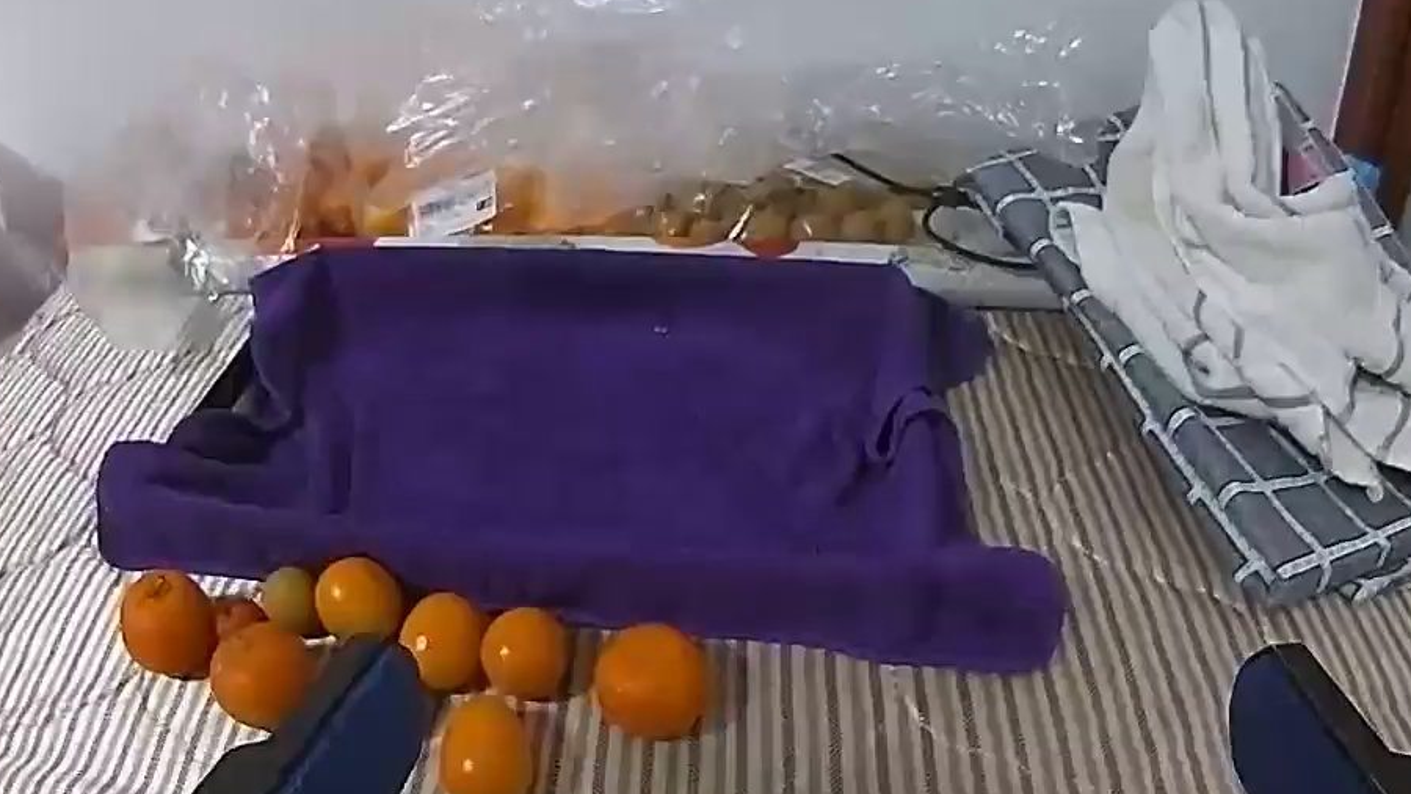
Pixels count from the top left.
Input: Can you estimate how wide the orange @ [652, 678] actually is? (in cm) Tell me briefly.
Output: The orange @ [652, 678] has a width of 3.7 cm.
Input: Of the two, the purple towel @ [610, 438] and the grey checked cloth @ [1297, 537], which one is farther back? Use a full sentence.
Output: Out of the purple towel @ [610, 438] and the grey checked cloth @ [1297, 537], the one further from the camera is the purple towel.
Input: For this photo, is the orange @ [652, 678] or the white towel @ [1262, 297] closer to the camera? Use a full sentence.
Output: Between the orange @ [652, 678] and the white towel @ [1262, 297], the lens is nearest to the orange.
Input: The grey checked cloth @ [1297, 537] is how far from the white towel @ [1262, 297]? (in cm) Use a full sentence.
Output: The distance from the white towel @ [1262, 297] to the grey checked cloth @ [1297, 537] is 11.2 cm.
